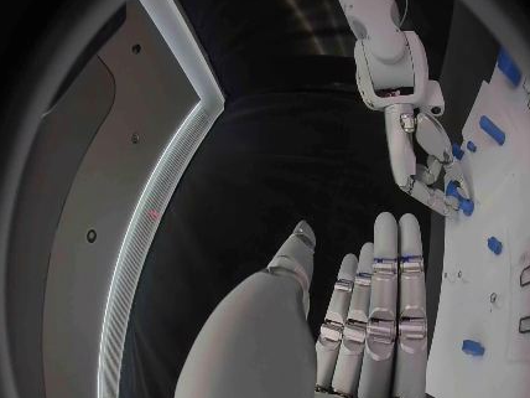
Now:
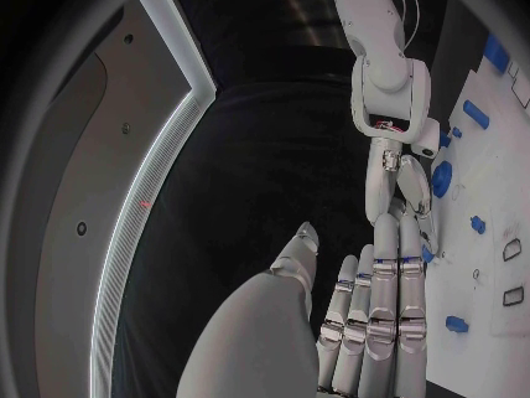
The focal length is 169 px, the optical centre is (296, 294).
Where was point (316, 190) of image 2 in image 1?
[326, 202]
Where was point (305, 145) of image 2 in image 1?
[314, 156]
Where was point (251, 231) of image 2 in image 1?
[261, 243]
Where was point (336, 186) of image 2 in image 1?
[346, 198]
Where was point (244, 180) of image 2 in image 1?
[253, 192]
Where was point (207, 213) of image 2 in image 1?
[216, 225]
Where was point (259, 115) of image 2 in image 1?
[267, 126]
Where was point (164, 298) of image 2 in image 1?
[172, 308]
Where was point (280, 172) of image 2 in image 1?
[289, 184]
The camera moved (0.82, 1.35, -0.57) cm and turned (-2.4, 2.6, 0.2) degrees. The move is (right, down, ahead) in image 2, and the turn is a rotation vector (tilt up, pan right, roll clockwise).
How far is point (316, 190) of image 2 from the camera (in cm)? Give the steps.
Same point in image 1: (326, 202)
Lens distortion: too large to triangulate
Estimated depth ≈ 61.2 cm
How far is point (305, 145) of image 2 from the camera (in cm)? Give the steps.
Same point in image 1: (314, 156)
Lens distortion: too large to triangulate
Estimated depth ≈ 62.1 cm
